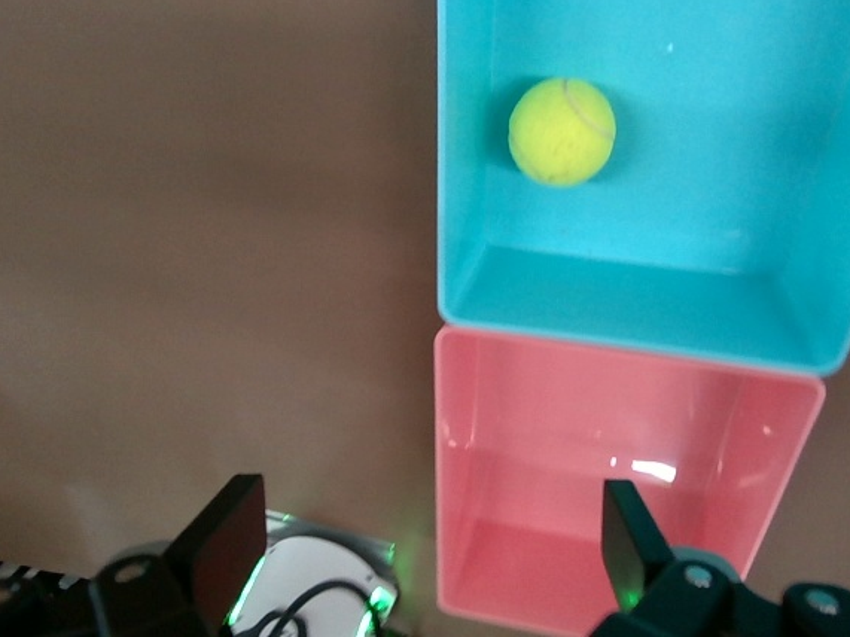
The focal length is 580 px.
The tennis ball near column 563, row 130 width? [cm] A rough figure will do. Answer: Just about 6 centimeters.
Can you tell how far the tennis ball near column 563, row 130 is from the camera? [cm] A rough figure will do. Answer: 33 centimeters.
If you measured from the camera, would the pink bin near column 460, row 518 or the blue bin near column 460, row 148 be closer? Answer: The blue bin is nearer.
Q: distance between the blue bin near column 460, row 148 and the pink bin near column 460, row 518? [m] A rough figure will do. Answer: ~0.36 meters
